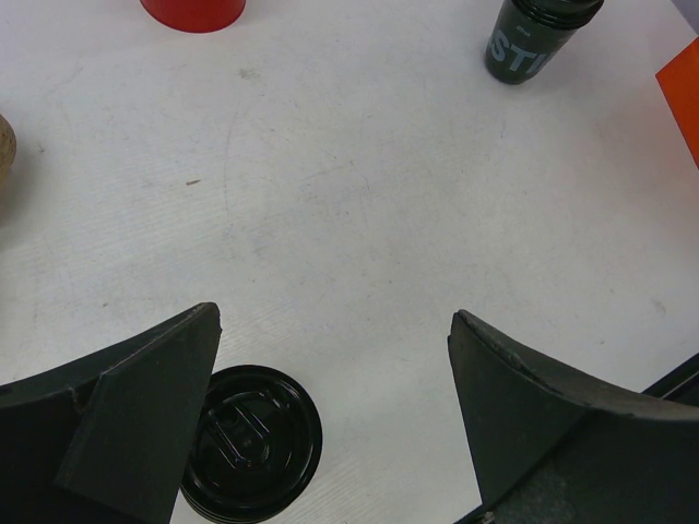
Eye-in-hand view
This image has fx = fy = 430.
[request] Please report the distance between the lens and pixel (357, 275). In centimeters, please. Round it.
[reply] 38 centimeters.
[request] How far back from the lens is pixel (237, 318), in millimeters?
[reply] 346 millimeters.
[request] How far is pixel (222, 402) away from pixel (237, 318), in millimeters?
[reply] 79 millimeters.
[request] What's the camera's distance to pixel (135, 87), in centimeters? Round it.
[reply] 39 centimeters.
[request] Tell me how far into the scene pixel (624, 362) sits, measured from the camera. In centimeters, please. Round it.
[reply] 41 centimeters.
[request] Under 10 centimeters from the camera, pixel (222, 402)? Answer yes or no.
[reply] No.
